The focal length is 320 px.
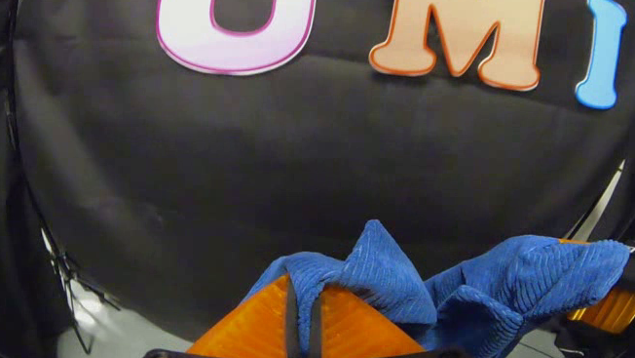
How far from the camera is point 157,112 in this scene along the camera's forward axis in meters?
0.502

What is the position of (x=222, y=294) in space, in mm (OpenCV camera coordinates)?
(-219, 318, 675)

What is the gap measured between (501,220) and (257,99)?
587 mm

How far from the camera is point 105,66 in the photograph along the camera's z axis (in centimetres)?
45.9

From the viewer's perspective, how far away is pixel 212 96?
1.627ft

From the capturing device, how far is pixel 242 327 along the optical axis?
0.098 metres

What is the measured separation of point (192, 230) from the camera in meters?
0.595

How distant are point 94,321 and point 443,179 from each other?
1222 millimetres

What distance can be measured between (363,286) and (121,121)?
571mm

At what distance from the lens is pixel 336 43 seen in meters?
0.469

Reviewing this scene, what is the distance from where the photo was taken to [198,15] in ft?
1.459

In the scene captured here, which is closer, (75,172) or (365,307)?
(365,307)

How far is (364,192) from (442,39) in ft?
1.114

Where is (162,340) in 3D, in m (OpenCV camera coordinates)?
(-0.523, 0.669, 0.858)

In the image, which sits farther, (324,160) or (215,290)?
(215,290)

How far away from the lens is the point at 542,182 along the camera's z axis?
565 millimetres

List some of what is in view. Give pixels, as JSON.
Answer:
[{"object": "blue ribbed cloth", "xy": [457, 282]}]

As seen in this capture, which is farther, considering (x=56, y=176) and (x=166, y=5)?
(x=56, y=176)
